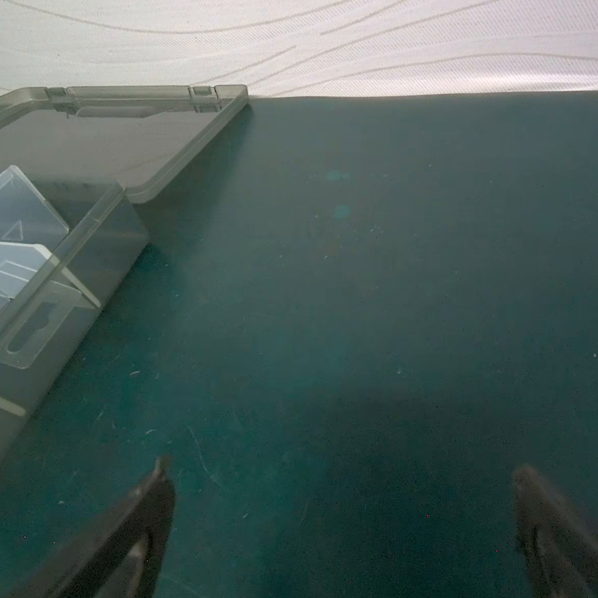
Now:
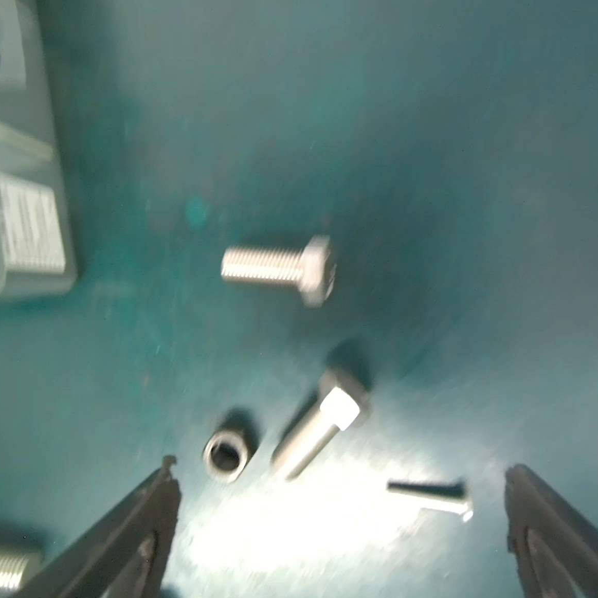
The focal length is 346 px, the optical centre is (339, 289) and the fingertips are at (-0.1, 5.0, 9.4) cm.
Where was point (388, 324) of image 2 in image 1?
out of view
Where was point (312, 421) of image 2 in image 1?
out of view
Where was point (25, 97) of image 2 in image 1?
[23, 374]
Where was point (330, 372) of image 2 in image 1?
out of view
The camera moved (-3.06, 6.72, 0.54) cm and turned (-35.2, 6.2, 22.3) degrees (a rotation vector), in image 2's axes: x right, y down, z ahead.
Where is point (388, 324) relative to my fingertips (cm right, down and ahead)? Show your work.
In image 1: out of view, so can't triangulate
Depth by eye: about 16.7 cm
Right of the camera = (x - centre x) * depth / focal length = (388 - 339) * 16.7 / 346 = 2.4 cm
Down from the camera = (y - centre y) * depth / focal length = (324 - 289) * 16.7 / 346 = 1.7 cm
Offset = (right, down, depth) - fingertips = (2.4, 1.7, 16.7) - (-0.1, 5.0, 9.4) = (2.5, -3.3, 7.3) cm
Between the fingers? no
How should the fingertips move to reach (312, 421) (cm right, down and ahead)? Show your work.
In image 1: out of view, so can't triangulate
Depth by eye: about 16.2 cm
Right of the camera: about -1.3 cm
Down from the camera: about 5.8 cm
Offset = (right, down, depth) - fingertips = (-1.3, 5.8, 16.2) - (-0.1, 5.0, 9.4) = (-1.2, 0.8, 6.8) cm
Between the fingers? no
